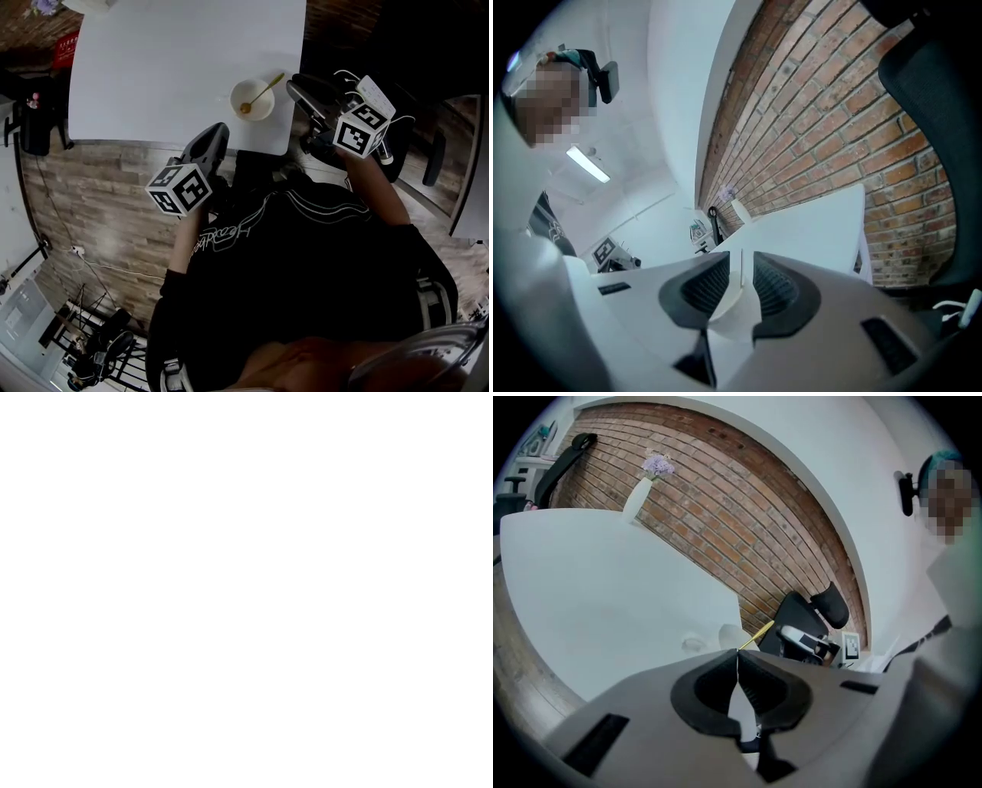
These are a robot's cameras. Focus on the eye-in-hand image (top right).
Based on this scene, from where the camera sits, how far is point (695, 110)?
0.550 m

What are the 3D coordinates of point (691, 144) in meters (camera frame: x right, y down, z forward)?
(-0.389, -0.421, 0.855)

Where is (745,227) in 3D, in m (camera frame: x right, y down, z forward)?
(0.047, 0.234, 0.836)

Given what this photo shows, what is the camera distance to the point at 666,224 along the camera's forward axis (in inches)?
103.66

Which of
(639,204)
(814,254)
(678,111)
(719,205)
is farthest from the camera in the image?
(639,204)

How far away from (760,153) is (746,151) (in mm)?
104

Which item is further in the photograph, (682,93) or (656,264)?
(656,264)

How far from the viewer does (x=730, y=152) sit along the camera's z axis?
766 mm

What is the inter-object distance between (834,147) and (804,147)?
4.39 inches

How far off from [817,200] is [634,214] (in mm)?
3660

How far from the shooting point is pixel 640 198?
2.561 metres

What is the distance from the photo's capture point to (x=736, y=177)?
0.879m

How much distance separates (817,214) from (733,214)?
1.049m

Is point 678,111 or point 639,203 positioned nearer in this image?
point 678,111

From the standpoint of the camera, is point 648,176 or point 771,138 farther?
point 648,176

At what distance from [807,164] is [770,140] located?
20.2 centimetres

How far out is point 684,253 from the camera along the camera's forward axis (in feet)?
8.418

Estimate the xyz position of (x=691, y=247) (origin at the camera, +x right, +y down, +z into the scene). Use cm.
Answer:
(-121.7, 131.0, 267.6)

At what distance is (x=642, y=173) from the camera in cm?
274.5

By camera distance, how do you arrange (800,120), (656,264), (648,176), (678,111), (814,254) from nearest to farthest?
(814,254)
(800,120)
(678,111)
(656,264)
(648,176)

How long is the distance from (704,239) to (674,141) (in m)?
1.849

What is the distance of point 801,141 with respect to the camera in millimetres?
387

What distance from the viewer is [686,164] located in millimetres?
1289
